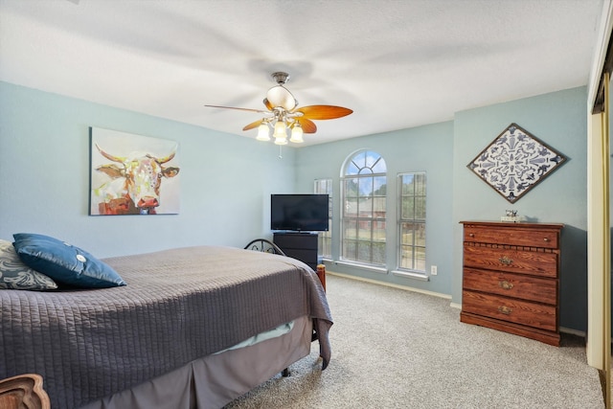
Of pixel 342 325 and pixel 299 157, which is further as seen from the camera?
pixel 299 157

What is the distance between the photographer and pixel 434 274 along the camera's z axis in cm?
398

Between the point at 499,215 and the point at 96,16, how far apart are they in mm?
3870

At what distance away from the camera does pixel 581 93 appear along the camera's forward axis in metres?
2.71

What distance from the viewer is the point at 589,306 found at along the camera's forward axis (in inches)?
87.6

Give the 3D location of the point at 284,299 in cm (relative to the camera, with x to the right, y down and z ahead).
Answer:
(-15, 66, 202)

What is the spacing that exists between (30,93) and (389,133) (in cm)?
428

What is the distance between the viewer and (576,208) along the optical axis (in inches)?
108

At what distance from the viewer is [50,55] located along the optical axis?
219 centimetres

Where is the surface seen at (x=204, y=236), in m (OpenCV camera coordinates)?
(-1.49, 0.46, 4.24)

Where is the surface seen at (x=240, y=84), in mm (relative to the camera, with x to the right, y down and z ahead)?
(-609, -1111, 2699)

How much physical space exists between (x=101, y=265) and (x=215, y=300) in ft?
2.12

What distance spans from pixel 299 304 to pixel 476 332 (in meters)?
1.88

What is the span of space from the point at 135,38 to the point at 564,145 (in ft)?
12.4

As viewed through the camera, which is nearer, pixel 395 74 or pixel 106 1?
pixel 106 1

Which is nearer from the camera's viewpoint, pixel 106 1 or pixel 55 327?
pixel 55 327

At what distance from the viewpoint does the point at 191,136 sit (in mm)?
4082

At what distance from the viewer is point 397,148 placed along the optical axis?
172 inches

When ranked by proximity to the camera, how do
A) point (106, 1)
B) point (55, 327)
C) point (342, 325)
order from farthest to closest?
1. point (342, 325)
2. point (106, 1)
3. point (55, 327)

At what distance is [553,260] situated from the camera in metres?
2.56

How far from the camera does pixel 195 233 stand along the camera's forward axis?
4137 millimetres

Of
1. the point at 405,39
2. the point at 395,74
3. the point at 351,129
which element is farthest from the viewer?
the point at 351,129

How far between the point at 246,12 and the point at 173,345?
1863 mm
